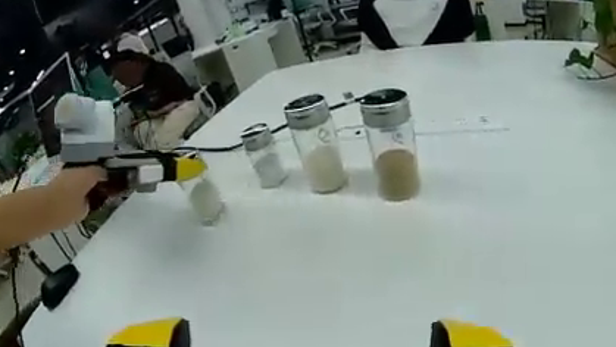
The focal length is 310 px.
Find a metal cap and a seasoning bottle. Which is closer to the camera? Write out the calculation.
Metal cap: at (387, 108), depth ~ 30.2 cm
Seasoning bottle: at (308, 115), depth ~ 35.5 cm
Depths: 30.2 < 35.5
Closer: metal cap
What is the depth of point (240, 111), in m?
0.846
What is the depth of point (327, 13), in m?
4.232
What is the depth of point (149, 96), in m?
1.960
